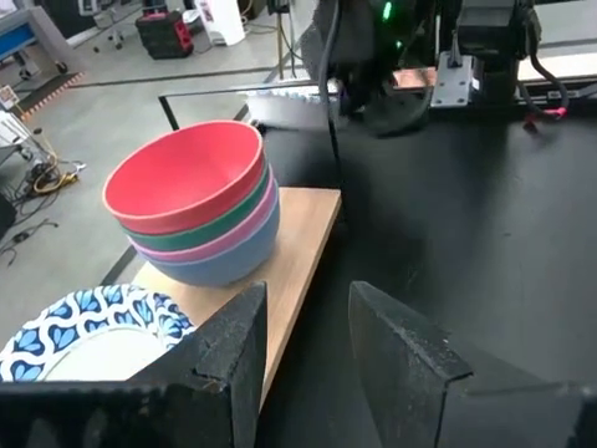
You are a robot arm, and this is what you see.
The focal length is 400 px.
Question: The gripper tips — how far from the board at (299,249), in m? A rough figure will do.
Answer: 0.31 m.

